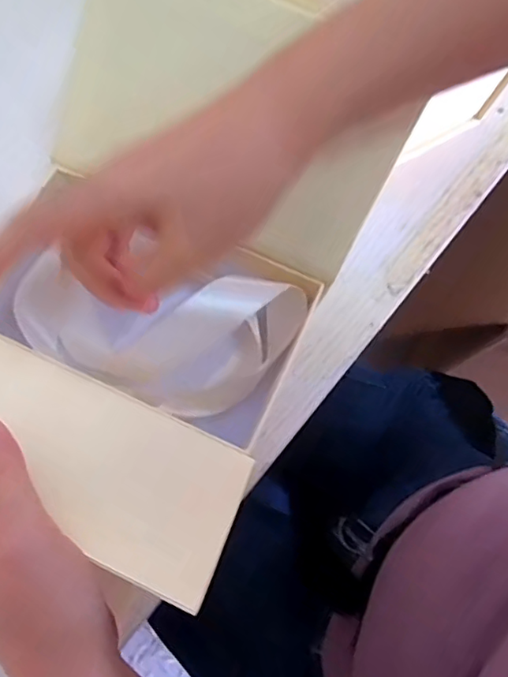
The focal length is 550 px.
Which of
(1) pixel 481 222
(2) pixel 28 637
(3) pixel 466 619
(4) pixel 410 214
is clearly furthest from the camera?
(1) pixel 481 222

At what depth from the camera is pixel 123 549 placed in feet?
0.646

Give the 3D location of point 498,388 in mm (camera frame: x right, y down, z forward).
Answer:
(305, 74, 768)

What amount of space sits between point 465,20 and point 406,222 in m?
0.167

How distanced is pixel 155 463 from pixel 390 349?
0.632 metres

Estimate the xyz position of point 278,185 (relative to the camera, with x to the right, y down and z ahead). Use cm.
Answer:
(0.6, -5.4, 21.2)

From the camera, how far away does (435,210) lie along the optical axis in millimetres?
385

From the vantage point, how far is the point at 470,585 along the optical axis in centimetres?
29.7

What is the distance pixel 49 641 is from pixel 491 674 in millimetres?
170

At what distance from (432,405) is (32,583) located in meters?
0.432

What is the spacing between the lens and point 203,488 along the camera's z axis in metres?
0.232

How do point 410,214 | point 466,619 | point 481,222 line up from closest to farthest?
point 466,619
point 410,214
point 481,222

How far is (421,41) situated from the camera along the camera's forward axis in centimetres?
21.5

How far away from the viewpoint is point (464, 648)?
0.892 ft

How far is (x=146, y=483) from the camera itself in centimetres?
22.3

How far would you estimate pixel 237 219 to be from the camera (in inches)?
8.45

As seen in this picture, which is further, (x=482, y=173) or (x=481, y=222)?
(x=481, y=222)

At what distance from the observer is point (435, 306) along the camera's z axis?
766 millimetres

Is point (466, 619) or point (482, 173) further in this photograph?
point (482, 173)

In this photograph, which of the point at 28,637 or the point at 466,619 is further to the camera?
the point at 466,619

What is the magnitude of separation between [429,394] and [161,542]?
0.390 meters

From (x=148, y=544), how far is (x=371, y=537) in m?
0.259

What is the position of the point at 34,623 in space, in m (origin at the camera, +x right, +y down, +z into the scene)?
(-0.074, 0.096, 0.168)
